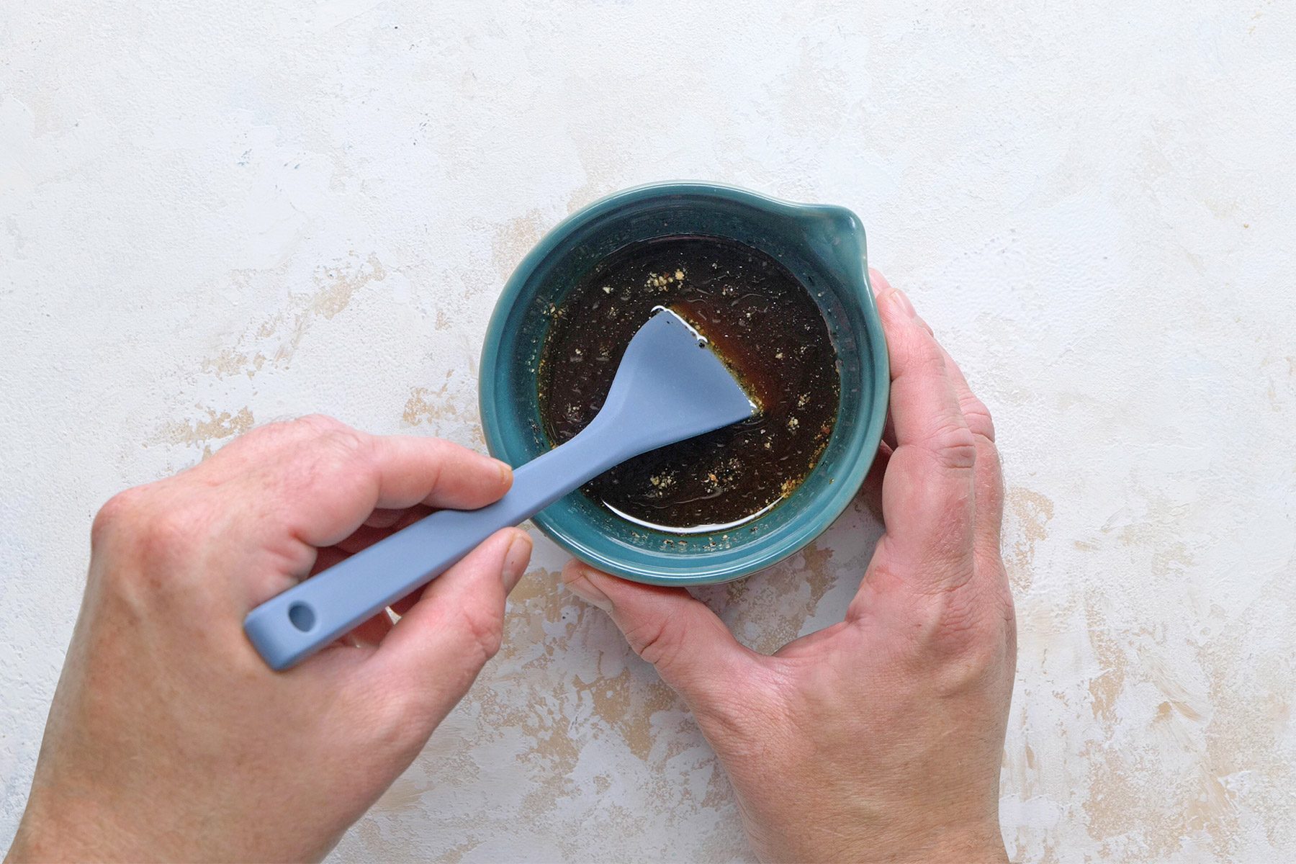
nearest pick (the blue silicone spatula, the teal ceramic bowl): The blue silicone spatula
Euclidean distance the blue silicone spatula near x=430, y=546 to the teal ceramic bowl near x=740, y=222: 14.0 cm
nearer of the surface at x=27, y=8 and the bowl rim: The bowl rim
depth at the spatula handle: 31.2 cm
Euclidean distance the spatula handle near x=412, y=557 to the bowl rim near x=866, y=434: 13.6 cm
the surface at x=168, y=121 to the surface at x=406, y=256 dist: 9.5 cm
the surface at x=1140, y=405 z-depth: 40.5 cm
